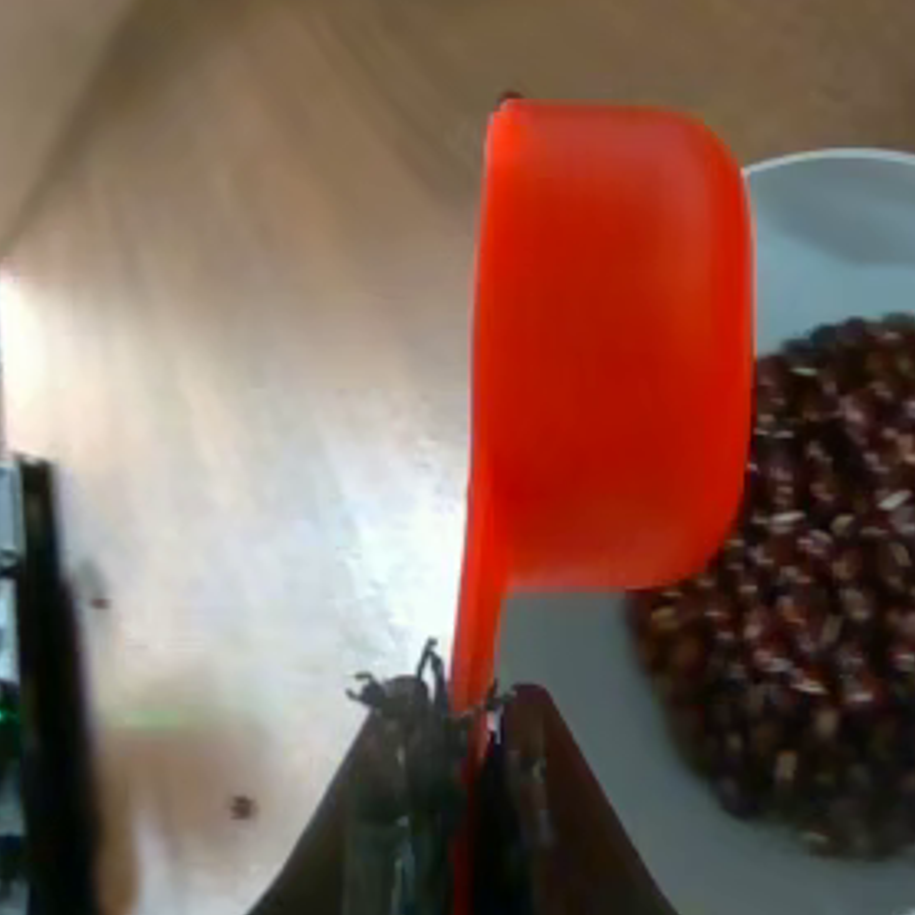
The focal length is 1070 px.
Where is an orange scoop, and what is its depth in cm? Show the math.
Location: (613, 212)
Edge pixels: (475, 401), (748, 419)
Size in the image = √((748 − 475)² + (419 − 401)²) = 274 px
Actual size ≈ 2.5 cm
Distance from the camera = focal length × actual size / size in the image = 1070 × 2.5 / 274 = 9.8 cm
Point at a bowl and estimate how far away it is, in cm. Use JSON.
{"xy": [883, 232], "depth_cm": 17.8}
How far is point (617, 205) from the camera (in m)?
0.10
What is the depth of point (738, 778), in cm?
18.7
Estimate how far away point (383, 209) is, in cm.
45.0
